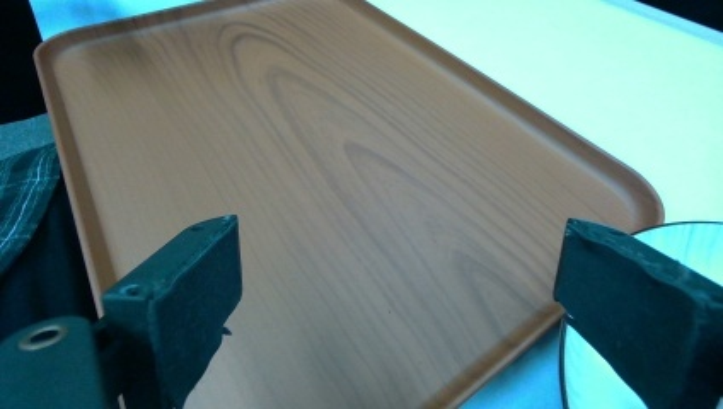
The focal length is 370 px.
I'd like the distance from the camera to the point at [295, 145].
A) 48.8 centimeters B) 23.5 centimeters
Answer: B
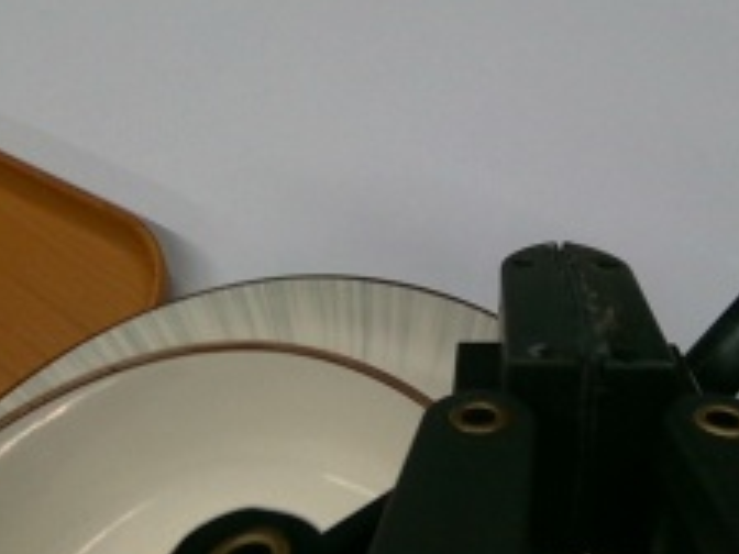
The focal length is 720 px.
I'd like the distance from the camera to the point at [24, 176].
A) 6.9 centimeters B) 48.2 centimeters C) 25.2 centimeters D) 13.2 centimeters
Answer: C
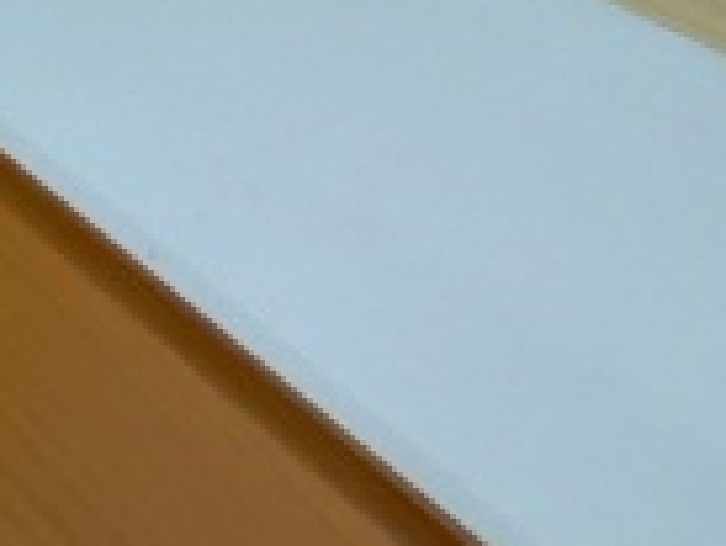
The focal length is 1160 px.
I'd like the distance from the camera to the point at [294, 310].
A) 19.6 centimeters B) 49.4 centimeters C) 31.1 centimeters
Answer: C
